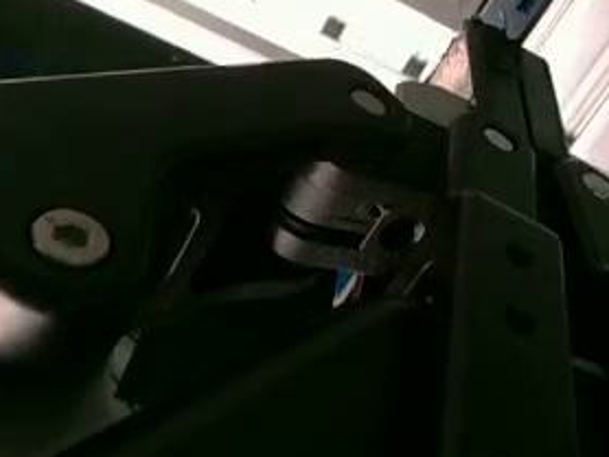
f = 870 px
Can you tell how far the point at (452, 259) is from the camera, in m? Digits only. 0.092
What distance separates the point at (261, 106) from the point at (342, 1), in m? Digits only. 0.275
Camera distance of the point at (290, 147), in m? Digits only. 0.104
What's the distance to the point at (128, 309) from the camera position, in m? Digits only. 0.076
Give me the range from the camera to the point at (469, 357). Report lengths in m. Digits only. 0.079
the depth at the point at (342, 1), in m? Digits only. 0.366
